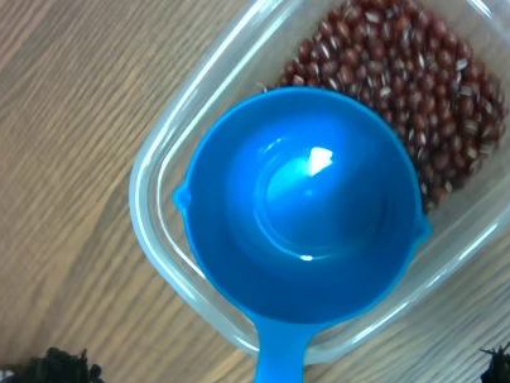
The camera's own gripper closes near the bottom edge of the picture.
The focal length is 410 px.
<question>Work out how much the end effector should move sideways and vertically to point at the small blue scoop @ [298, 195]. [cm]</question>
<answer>Right 0.4cm, up 0.8cm.</answer>
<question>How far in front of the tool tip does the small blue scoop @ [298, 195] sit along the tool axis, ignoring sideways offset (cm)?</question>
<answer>9.8cm.</answer>
